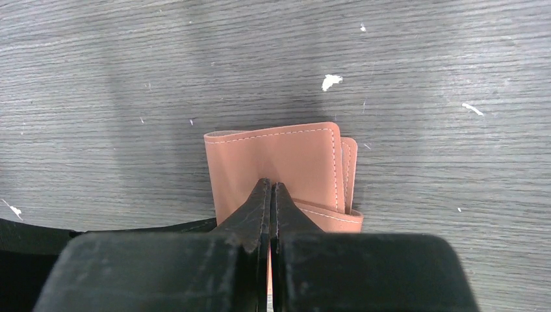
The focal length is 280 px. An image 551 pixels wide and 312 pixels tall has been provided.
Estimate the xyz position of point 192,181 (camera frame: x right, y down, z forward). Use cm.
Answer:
(-5.4, 1.5, 17.9)

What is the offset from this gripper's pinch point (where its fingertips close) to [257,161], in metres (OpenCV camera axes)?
(-0.007, -0.014, 0.000)

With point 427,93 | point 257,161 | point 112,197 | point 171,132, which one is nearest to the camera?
point 427,93

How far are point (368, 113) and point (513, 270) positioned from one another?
113 millimetres

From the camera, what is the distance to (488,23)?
4.54 inches

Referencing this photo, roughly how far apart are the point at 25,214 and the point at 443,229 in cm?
31.4

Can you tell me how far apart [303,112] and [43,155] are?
0.199 metres

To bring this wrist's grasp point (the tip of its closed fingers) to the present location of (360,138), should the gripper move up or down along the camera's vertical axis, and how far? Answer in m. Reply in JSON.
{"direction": "up", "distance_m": 0.026}

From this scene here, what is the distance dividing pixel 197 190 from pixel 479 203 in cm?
15.8

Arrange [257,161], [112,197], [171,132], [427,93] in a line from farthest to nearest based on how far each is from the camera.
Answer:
[112,197]
[171,132]
[257,161]
[427,93]

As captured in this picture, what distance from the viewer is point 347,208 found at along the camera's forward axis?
0.497ft

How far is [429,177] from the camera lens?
5.57 inches

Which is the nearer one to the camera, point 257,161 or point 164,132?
point 257,161

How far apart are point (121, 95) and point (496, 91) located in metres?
0.199

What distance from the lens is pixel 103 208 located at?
209 millimetres

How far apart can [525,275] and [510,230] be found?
0.028 meters

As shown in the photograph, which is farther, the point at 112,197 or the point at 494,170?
the point at 112,197

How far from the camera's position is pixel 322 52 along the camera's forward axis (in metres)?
0.135

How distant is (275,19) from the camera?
13.6 centimetres

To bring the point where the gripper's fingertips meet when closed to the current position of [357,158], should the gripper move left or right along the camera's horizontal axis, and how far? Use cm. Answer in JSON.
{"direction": "right", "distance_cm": 4.5}

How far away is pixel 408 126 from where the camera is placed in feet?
0.447

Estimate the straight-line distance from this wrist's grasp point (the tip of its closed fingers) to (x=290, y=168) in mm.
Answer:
15

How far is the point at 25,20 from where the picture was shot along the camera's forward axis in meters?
0.172

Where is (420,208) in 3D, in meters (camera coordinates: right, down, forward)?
(0.076, 0.028, 0.148)

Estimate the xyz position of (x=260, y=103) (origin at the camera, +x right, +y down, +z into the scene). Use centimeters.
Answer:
(-0.9, -2.9, 15.1)

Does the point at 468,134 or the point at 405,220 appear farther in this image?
the point at 405,220

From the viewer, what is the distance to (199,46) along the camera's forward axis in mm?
149
